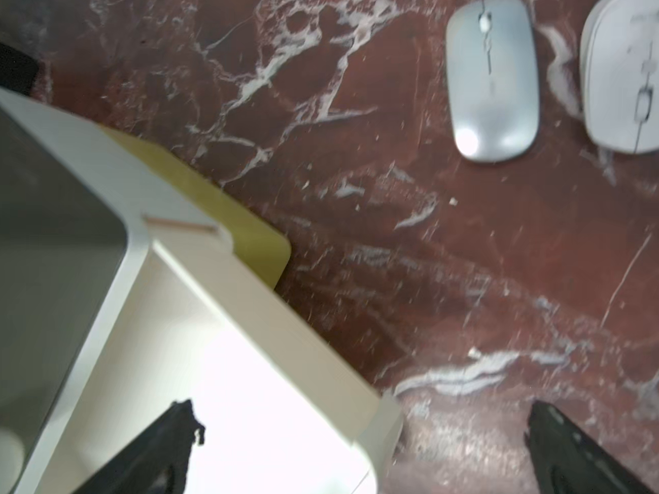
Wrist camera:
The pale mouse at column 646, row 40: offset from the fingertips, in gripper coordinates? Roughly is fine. Right: 16 cm, up: 9 cm, forward: 16 cm.
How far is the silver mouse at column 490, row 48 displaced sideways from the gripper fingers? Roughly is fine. Right: 9 cm.
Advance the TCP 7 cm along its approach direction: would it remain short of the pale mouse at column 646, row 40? Yes.
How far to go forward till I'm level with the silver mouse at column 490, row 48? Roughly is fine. 19 cm.
